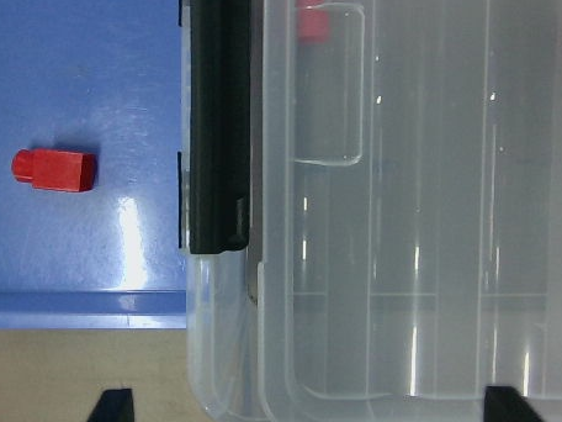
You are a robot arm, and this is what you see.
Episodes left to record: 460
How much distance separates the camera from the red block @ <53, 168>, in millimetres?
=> approximately 447 mm
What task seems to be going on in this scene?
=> The robot seems to be handling a clear plastic container near some small items.
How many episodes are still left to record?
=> There are 460 episodes left to record.
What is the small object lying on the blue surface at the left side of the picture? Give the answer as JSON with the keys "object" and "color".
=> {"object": "block", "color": "red"}
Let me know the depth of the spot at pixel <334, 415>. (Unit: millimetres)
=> approximately 329 mm
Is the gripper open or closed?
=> Open, with fingers wide apart
